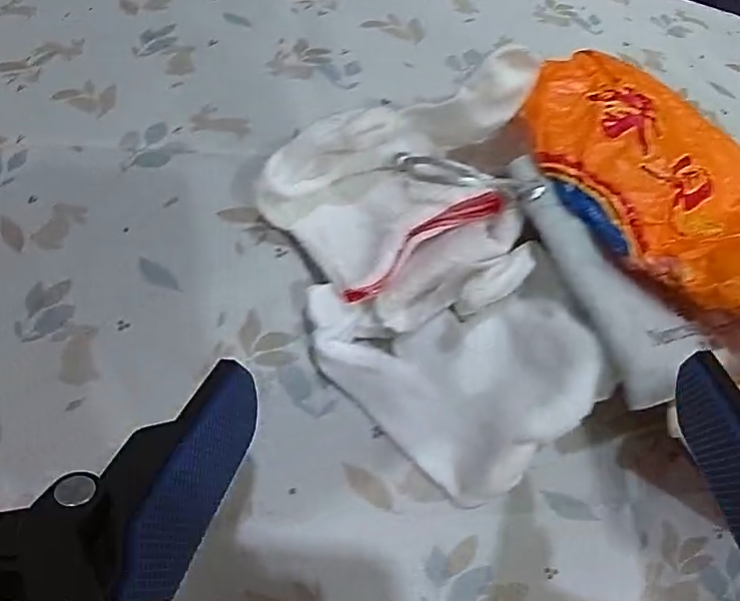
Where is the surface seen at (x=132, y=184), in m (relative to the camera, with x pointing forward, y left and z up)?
(0.232, 0.097, 0.043)

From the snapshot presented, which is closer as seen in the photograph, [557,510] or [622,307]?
[622,307]

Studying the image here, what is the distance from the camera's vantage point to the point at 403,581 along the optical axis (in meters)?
0.175

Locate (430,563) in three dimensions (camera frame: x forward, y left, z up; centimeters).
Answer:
(17.9, -1.6, -8.2)

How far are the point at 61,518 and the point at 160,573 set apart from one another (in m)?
0.016

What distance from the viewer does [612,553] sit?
0.601 ft

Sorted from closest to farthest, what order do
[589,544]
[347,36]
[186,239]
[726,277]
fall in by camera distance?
[726,277]
[589,544]
[186,239]
[347,36]

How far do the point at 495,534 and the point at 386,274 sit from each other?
0.091 metres

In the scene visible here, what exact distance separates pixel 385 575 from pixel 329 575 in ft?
0.056

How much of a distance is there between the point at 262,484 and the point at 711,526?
0.156 m

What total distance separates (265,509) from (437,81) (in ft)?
0.695

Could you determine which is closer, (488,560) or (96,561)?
(96,561)

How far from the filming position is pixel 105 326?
7.92 inches

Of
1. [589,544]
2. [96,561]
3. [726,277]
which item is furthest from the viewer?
[589,544]

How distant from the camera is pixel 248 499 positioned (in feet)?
0.593

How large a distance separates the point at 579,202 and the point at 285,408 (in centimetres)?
11.4

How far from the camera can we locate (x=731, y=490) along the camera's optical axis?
85mm

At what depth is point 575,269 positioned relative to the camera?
0.174 metres

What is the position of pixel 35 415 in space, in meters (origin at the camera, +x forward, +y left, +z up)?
(0.182, 0.112, -0.042)

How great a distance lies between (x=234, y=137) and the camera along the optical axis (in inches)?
9.88

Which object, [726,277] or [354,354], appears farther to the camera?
[354,354]

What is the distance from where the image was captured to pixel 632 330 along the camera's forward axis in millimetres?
162

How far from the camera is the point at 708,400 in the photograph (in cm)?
9.6
